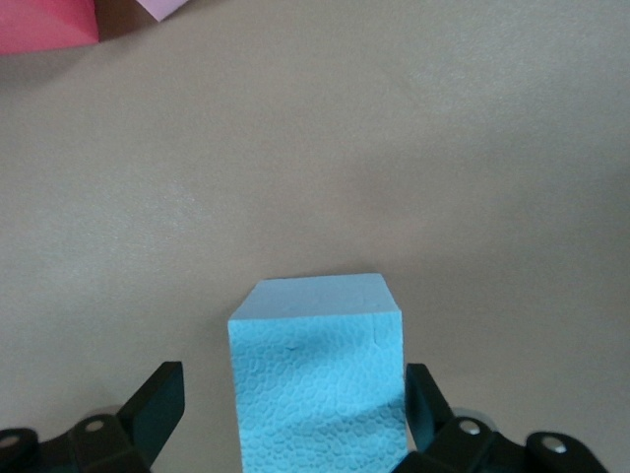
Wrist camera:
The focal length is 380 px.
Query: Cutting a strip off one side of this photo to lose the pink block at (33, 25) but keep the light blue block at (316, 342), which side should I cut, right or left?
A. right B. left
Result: B
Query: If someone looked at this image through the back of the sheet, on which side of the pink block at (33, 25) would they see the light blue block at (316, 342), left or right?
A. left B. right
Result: A
